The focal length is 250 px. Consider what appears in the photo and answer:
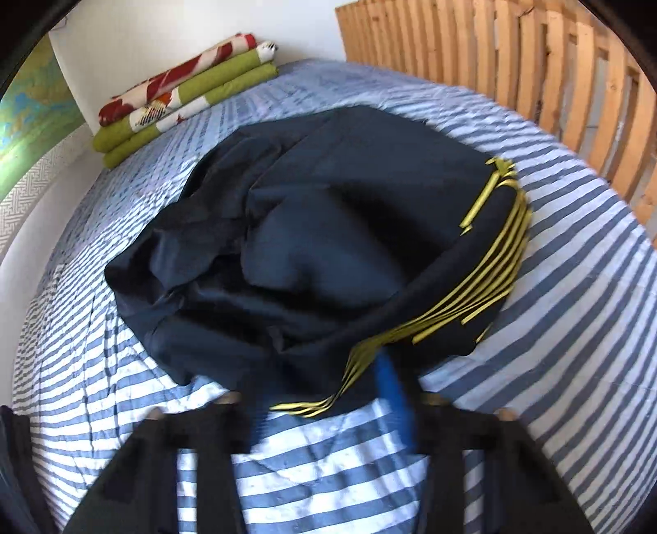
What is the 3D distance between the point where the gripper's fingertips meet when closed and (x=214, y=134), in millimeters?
538

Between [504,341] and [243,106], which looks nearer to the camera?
[504,341]

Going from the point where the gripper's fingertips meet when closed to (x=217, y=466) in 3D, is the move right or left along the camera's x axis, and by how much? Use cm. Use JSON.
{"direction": "left", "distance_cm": 2.8}

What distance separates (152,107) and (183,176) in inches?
28.77

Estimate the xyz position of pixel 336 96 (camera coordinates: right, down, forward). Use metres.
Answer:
(0.016, -0.375, 0.397)

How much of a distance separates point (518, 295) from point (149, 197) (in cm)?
50.1

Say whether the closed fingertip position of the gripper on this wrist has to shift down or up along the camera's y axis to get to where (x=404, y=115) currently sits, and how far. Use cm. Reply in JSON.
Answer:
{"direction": "up", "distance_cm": 27.8}

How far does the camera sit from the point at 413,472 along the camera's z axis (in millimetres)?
96

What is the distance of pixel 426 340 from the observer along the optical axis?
0.353 ft

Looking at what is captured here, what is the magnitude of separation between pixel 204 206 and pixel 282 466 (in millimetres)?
180

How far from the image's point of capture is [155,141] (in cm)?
68.4

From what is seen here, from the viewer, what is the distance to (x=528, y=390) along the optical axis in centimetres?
9.5

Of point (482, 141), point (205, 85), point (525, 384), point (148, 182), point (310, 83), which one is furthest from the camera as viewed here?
point (205, 85)

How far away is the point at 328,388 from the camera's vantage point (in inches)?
4.06

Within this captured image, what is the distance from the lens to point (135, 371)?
0.531ft

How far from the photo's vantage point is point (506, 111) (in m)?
0.27

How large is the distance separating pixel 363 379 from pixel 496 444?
65 millimetres

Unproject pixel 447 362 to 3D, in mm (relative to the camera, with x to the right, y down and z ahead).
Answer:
(61, 37, 117)

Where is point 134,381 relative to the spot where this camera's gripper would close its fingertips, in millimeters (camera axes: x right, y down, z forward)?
(-161, 40, 28)

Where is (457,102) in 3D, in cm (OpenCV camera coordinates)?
(21.7, -31.1, 30.2)

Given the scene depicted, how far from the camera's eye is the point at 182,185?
1.020 ft

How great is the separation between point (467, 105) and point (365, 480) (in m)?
0.48

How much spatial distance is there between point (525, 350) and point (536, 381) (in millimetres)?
19

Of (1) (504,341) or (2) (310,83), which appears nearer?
(1) (504,341)

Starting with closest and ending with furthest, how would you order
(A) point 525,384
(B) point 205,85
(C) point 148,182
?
(A) point 525,384
(C) point 148,182
(B) point 205,85

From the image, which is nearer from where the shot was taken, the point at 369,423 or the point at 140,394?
the point at 369,423

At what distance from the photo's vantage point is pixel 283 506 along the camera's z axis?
96 mm
